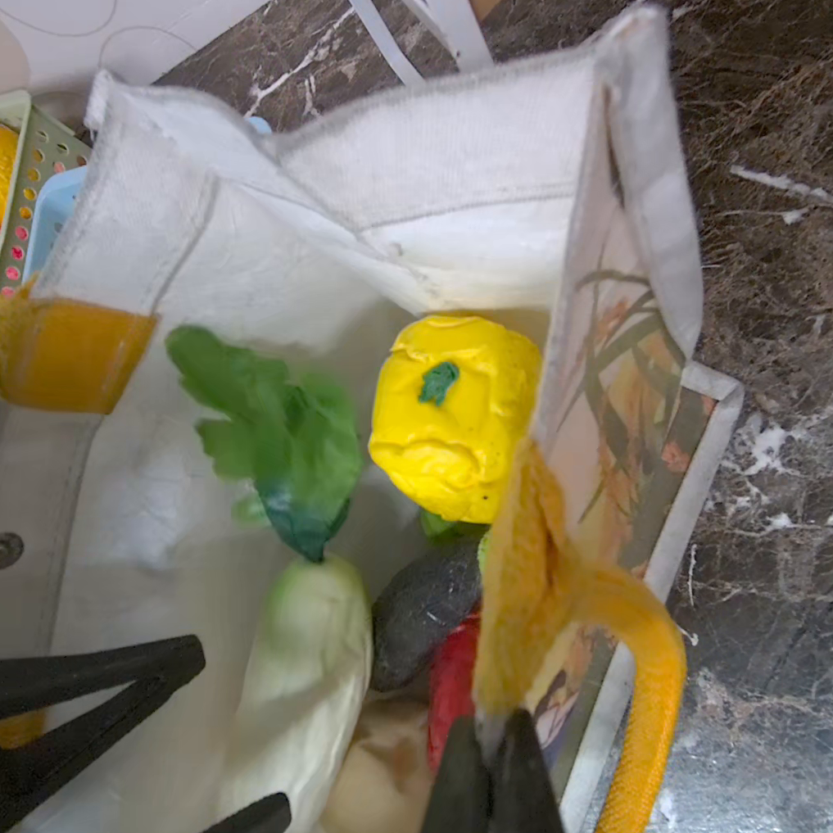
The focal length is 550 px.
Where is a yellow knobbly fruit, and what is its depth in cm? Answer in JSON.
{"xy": [463, 368], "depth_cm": 16.7}
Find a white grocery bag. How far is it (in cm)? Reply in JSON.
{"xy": [495, 192], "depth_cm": 11.8}
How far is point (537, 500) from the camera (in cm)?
8.6
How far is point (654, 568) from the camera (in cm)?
28.2
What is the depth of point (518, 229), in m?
0.127
